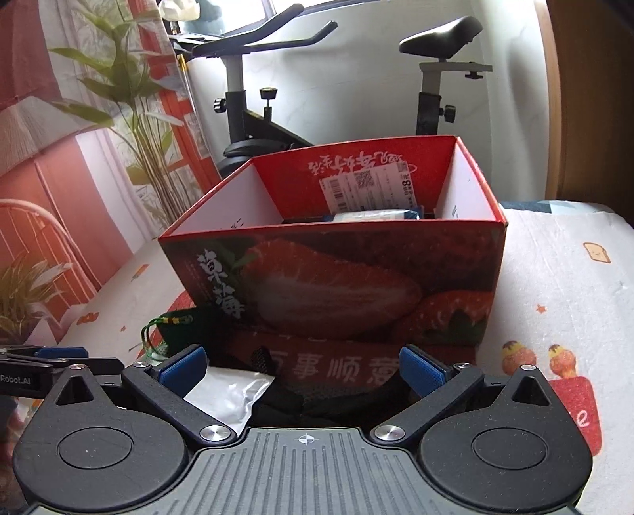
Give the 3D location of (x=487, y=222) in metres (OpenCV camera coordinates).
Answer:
(0.117, -0.034, 0.158)

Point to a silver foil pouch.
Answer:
(234, 396)

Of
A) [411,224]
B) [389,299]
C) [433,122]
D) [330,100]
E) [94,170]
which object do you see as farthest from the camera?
[330,100]

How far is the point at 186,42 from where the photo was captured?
0.614 meters

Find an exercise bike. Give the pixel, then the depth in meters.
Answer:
(254, 119), 0.835 meters

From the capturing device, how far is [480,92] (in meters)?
0.762

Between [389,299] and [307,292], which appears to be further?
[307,292]

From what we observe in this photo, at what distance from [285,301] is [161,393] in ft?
0.660

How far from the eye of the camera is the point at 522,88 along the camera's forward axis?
45.6cm

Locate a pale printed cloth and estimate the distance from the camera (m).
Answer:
(555,285), 0.247 m

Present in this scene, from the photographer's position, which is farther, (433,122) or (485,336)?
(433,122)

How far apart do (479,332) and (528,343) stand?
6.1 centimetres

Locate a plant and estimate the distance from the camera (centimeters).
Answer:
(131, 99), 53.1 centimeters

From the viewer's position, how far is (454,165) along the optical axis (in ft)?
1.014

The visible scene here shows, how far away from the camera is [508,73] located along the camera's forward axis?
19.95 inches

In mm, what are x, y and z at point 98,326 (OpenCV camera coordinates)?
(-350, 85, 414)

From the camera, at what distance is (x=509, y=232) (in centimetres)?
33.7

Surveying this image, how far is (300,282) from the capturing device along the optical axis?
0.246 meters

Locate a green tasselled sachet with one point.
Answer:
[178,329]

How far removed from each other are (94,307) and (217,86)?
3.402ft

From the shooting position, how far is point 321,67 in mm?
901

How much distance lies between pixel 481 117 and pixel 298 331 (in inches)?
41.73

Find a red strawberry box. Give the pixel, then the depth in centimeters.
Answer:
(337, 277), 23.0 centimeters
